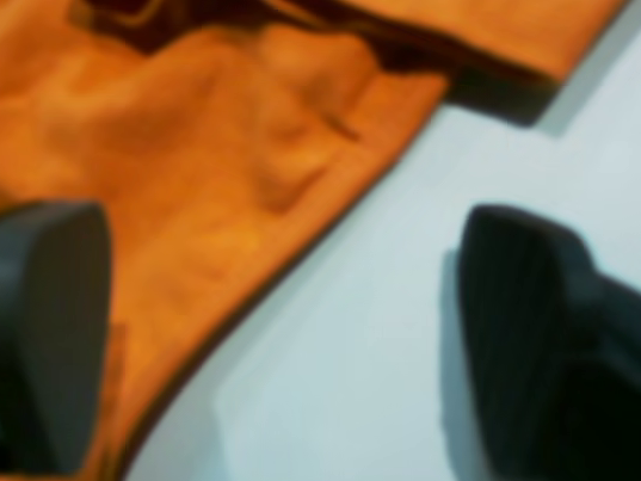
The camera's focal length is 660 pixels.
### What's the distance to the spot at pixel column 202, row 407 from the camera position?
That's 138 mm.

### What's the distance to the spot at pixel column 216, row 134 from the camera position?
That's 153 mm.

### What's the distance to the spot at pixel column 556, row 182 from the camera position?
That's 118 mm.

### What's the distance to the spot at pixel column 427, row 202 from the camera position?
That's 128 mm.

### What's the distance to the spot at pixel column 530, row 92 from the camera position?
That's 125 mm.

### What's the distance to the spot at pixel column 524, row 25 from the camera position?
That's 124 mm.

